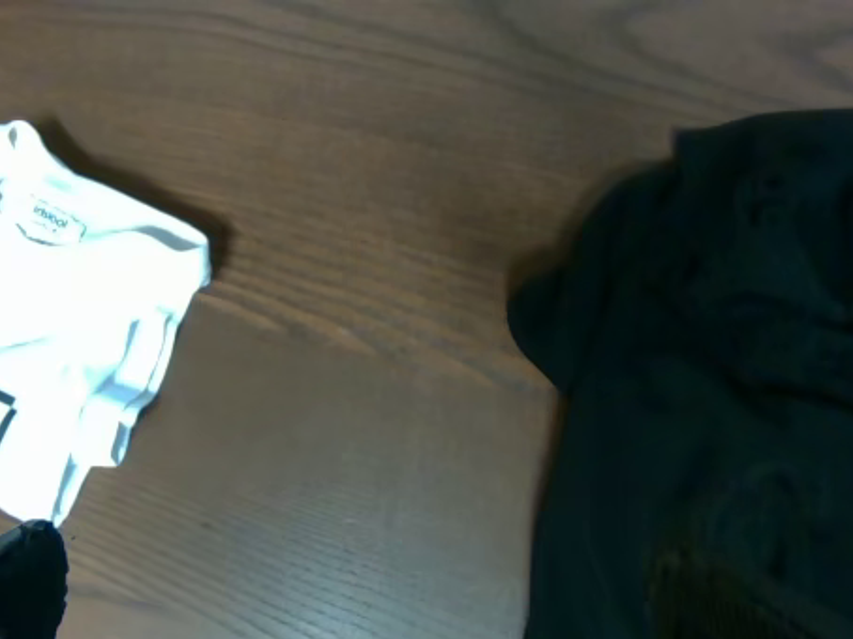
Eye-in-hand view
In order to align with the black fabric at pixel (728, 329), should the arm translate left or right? right
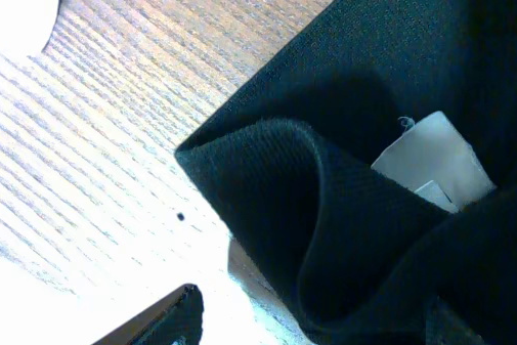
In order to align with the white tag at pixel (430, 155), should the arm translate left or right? right
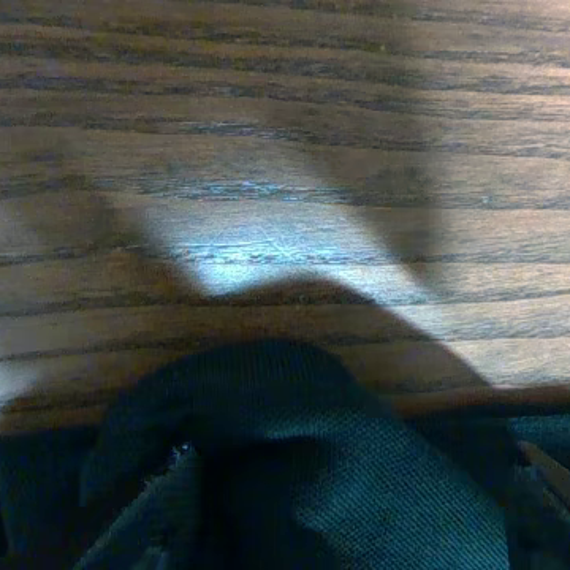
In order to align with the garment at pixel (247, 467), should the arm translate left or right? left
